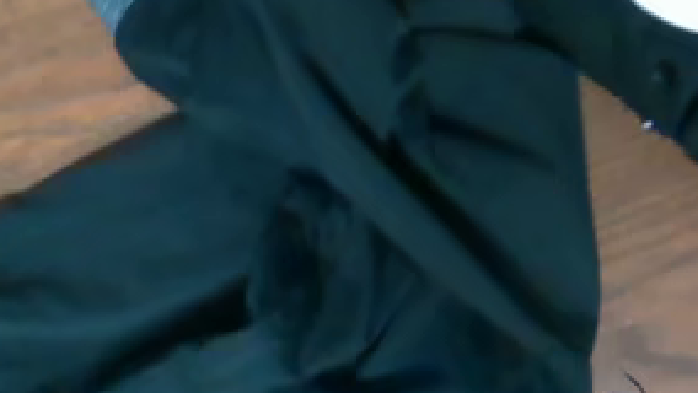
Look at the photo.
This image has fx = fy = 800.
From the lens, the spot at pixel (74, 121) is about 0.438 metres away.
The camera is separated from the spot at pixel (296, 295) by 0.418 metres.
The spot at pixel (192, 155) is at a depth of 0.438 metres.
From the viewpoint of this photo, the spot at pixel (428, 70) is 0.390 metres away.
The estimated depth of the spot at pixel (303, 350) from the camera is 0.415 metres.
